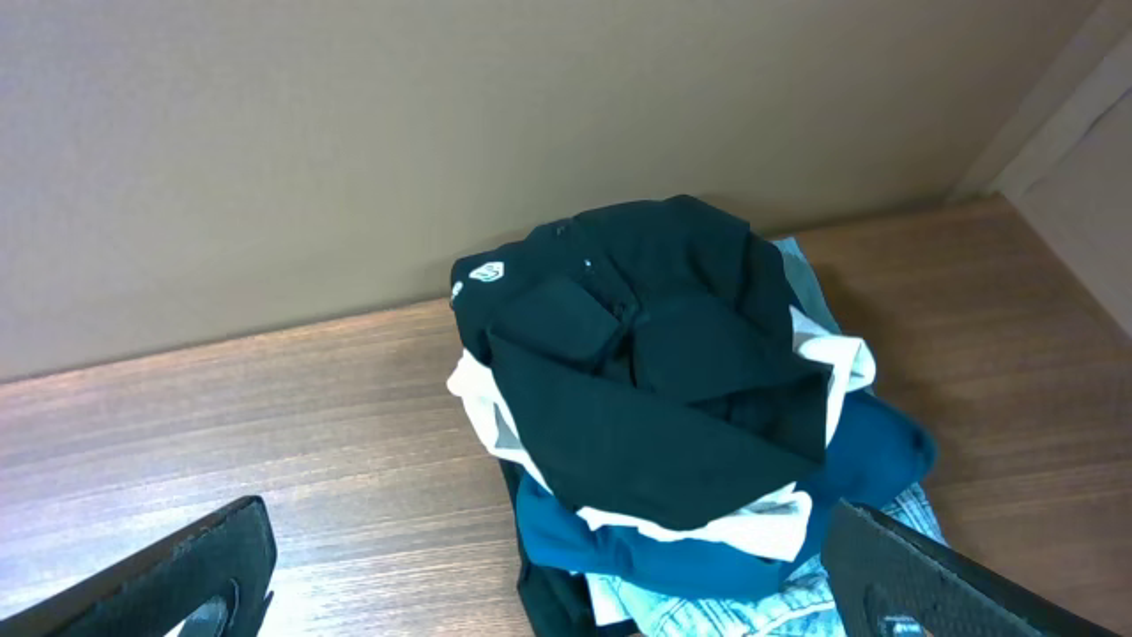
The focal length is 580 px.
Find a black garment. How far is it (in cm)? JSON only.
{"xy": [627, 330], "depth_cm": 33.4}
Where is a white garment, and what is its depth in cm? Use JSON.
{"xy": [761, 529], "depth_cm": 29.8}
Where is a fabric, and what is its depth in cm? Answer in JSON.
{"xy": [694, 568], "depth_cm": 31.1}
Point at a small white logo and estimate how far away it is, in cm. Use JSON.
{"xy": [489, 273], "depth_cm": 37.1}
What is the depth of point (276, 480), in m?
0.473
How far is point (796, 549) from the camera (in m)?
0.295
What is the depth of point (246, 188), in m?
0.415
